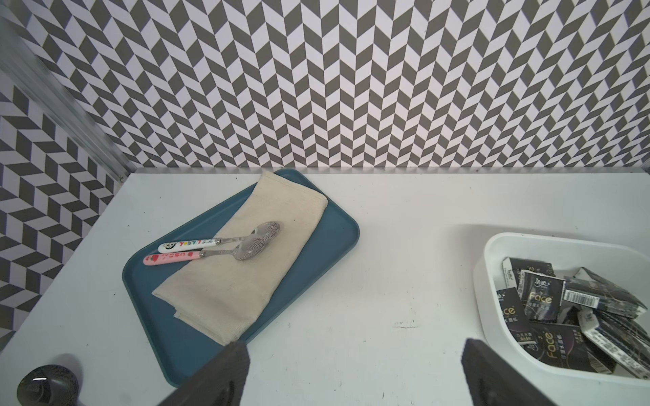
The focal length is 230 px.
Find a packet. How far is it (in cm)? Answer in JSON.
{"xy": [515, 265], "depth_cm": 34.0}
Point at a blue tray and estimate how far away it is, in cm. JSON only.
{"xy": [183, 348], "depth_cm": 29.0}
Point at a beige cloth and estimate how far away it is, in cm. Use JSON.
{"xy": [220, 291], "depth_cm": 32.2}
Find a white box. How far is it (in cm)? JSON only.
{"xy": [569, 386], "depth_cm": 27.3}
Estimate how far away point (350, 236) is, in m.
0.39
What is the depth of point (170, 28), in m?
0.31
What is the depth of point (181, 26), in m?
0.31
